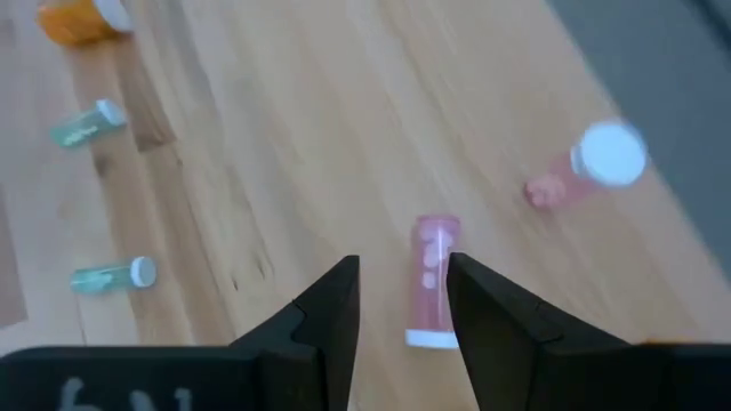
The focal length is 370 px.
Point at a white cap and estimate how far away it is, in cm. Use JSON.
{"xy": [610, 152], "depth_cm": 14.6}
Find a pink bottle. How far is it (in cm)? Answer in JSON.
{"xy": [430, 331], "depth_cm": 18.4}
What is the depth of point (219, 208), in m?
0.35
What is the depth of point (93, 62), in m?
0.39
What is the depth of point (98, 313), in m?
0.33
